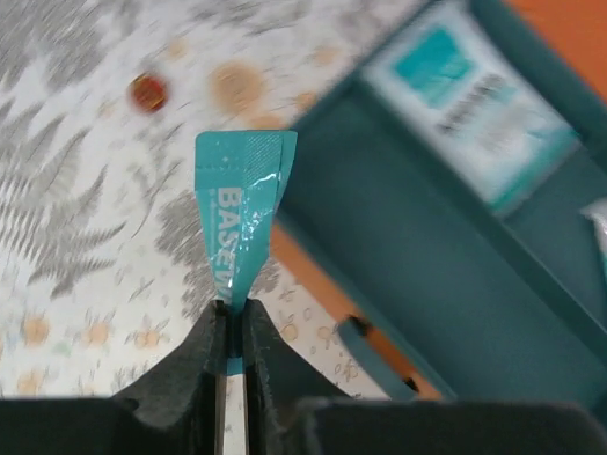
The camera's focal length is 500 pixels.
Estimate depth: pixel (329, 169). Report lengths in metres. 0.259
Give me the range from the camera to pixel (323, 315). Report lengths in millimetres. 357
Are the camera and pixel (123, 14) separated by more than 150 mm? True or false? True.
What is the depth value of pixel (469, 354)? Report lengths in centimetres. 26.1
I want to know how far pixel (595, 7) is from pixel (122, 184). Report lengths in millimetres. 319
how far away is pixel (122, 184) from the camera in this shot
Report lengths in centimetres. 34.1
